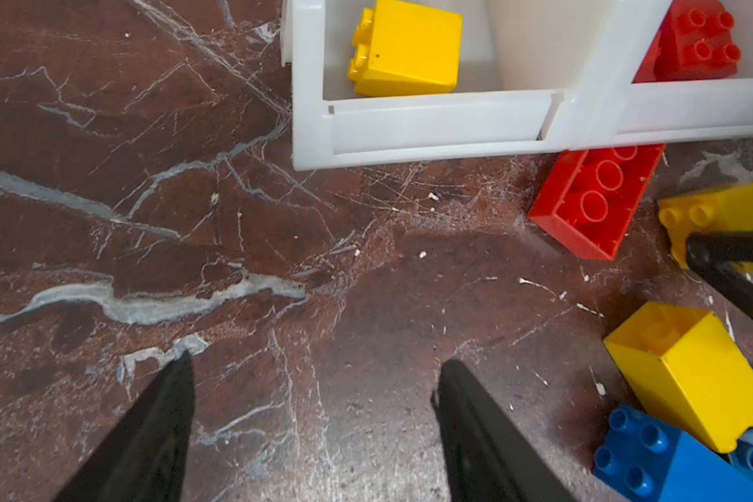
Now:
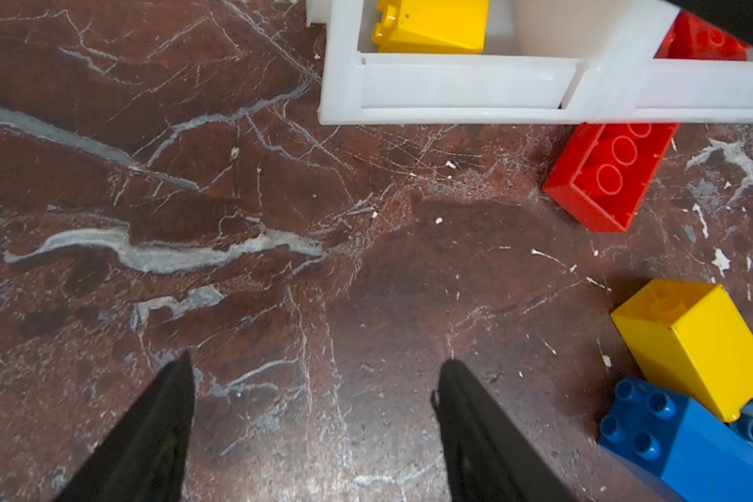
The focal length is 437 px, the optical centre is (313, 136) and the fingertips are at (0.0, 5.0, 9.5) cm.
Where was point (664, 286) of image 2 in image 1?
[657, 310]
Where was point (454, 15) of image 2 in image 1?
[425, 51]
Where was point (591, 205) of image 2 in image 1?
[576, 234]
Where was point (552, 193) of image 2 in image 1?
[538, 221]
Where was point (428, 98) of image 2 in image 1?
[401, 138]
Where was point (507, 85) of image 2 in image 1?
[481, 121]
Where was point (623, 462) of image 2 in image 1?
[617, 495]
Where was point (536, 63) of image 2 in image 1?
[509, 97]
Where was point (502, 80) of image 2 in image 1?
[476, 116]
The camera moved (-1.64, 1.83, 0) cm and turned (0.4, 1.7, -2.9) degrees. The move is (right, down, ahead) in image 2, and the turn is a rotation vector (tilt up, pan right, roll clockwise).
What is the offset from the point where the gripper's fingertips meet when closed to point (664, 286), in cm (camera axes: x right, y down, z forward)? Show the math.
Same point in image 1: (657, 310)
Lens distortion: small
Without the rotation = (657, 310) rotated by (-0.4, -1.7, 2.9) degrees = (628, 326)
Shift in y = 326 - 286 = 40 px
Pixels from centre = 326 - 136 = 190 px
Depth = (focal length * move down - pixels from centre * move ahead) / shift = (437 * 1.83 - 190 * 0) / 40 = (799.71 - 0) / 40 = 799.71 / 40 = 20.0 cm
Right of the camera: about 16.1 cm
Down from the camera: about 6.4 cm
Offset = (right, down, depth) - fingertips = (16.1, 6.4, 20.0) - (0.0, 5.0, 9.5) = (16.1, 1.4, 10.5) cm
Would closing now pinch that exact spot? no
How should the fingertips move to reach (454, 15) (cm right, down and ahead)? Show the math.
Same point in image 1: (425, 51)
Lens distortion: small
Without the rotation = (425, 51) rotated by (-0.4, -1.7, 2.9) degrees = (415, 60)
Shift in y = 60 - 15 = 45 px
Pixels from centre = 60 - 136 = -76 px
Depth = (focal length * move down - pixels from centre * move ahead) / shift = (437 * 1.83 - (-76) * 0) / 45 = (799.71 - 0) / 45 = 799.71 / 45 = 17.8 cm
Right of the camera: about 5.8 cm
Down from the camera: about -4.6 cm
Offset = (right, down, depth) - fingertips = (5.8, -4.6, 17.8) - (0.0, 5.0, 9.5) = (5.8, -9.6, 8.3) cm
Would closing now pinch that exact spot? no
